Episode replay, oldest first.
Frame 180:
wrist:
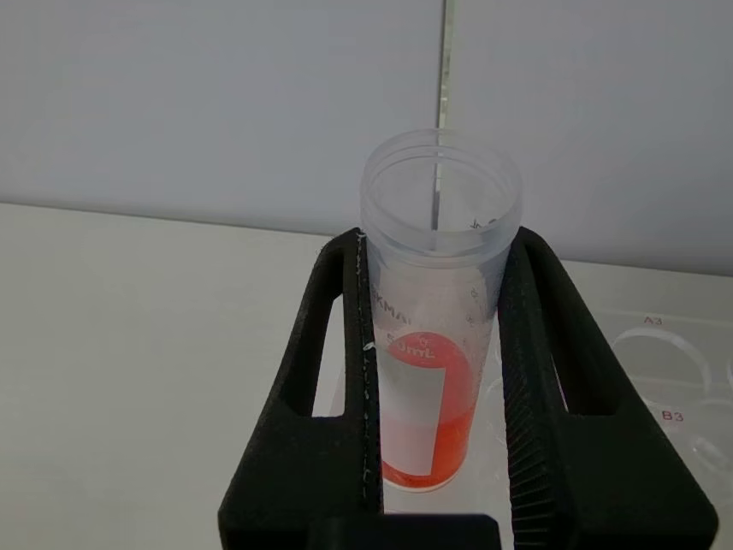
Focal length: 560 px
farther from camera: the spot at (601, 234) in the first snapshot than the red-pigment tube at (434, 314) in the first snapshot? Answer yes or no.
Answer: yes
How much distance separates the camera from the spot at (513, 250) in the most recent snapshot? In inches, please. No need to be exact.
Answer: about 5 inches
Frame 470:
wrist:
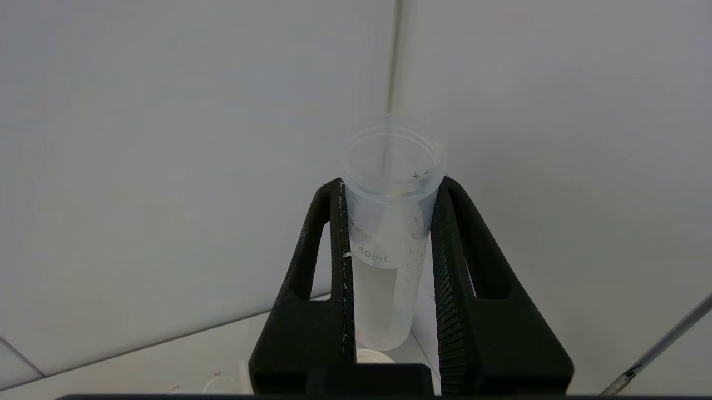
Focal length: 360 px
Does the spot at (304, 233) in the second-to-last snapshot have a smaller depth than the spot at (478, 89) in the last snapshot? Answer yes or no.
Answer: no
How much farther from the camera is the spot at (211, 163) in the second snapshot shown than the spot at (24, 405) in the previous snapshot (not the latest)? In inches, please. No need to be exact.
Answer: 3 inches
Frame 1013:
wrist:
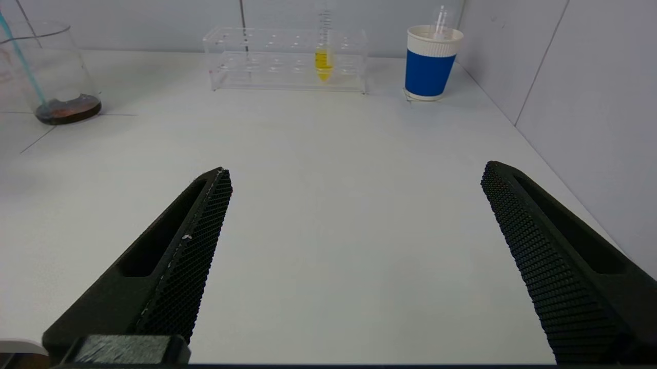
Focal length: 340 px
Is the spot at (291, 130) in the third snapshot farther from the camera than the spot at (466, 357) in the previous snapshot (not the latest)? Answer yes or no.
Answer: yes
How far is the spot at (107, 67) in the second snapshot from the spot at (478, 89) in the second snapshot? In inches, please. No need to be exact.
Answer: about 10 inches
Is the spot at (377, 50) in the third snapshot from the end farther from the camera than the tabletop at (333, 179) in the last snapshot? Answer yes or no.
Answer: no
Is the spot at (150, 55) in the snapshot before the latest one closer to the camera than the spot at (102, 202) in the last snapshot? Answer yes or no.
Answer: yes
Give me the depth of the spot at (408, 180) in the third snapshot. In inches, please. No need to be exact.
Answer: about 14 inches
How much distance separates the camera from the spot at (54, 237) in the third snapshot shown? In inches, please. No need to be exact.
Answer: about 11 inches
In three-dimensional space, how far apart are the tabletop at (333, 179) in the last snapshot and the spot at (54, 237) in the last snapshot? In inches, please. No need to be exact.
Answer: about 10 inches
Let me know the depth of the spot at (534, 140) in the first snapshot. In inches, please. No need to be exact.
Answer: about 10 inches
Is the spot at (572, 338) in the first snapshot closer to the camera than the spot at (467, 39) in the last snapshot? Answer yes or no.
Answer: yes
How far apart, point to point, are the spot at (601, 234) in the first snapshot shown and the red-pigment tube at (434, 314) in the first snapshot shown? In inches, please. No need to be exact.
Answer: about 8 inches
